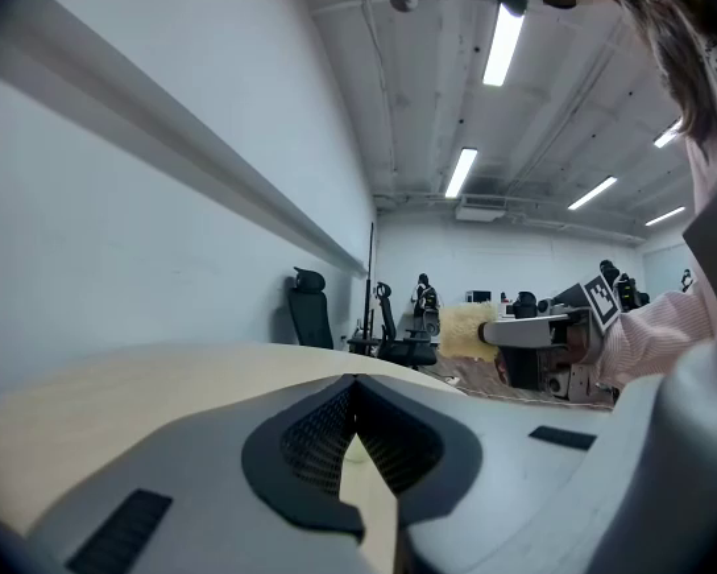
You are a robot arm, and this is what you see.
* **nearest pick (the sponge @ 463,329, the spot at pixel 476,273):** sponge @ 463,329
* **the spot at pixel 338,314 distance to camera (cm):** 251
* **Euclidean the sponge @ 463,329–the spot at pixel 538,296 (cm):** 493
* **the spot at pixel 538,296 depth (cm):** 344
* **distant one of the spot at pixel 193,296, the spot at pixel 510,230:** spot at pixel 510,230
